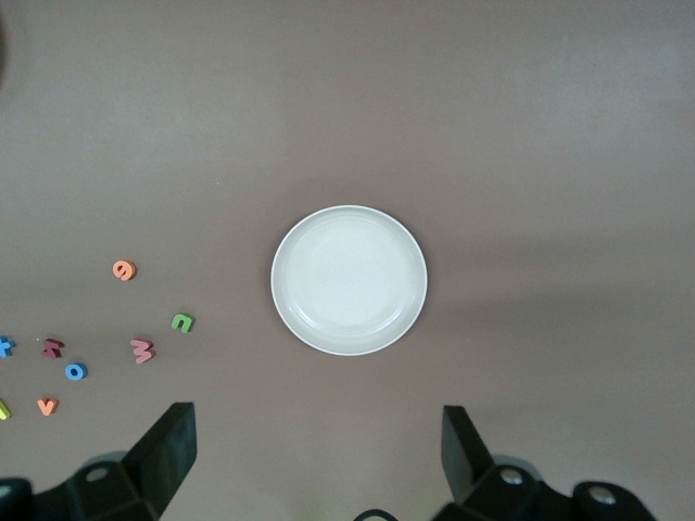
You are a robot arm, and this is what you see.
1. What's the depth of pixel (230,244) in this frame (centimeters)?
55.1 centimeters
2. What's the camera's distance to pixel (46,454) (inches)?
24.4 inches
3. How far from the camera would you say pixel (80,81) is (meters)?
0.509 meters
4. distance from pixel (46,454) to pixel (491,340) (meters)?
0.672 meters
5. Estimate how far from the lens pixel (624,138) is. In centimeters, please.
51.8 centimeters
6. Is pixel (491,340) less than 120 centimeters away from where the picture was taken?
Yep
